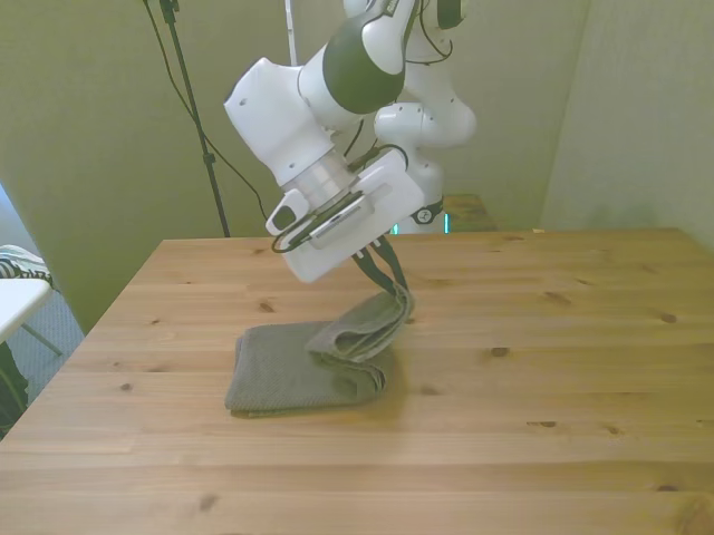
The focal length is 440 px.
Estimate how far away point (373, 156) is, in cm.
55.2
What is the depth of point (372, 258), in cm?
59.7
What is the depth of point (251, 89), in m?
0.490
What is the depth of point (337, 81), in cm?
49.1
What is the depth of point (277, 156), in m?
0.517
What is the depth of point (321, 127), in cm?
56.0
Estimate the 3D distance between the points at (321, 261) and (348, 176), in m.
0.119
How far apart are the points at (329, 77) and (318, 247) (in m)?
0.207
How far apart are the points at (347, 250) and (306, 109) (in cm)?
18.1
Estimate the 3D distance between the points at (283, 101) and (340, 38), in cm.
9.2
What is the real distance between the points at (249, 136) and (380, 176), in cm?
16.4
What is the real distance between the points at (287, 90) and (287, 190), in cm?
11.4
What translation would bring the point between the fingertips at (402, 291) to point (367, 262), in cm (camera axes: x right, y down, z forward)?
-5.0, -4.1, -2.9
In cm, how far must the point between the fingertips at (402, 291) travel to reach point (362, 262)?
7.6
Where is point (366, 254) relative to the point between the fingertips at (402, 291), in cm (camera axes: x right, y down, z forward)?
-5.1, -5.1, -3.3
